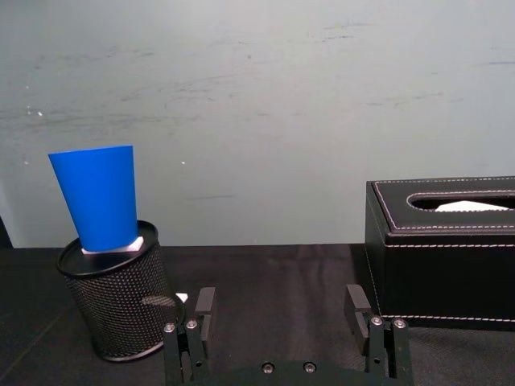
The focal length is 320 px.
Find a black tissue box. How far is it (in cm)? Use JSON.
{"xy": [442, 250], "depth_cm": 25.2}
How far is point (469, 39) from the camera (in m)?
0.571
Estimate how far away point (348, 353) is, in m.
0.265
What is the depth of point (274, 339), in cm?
28.5
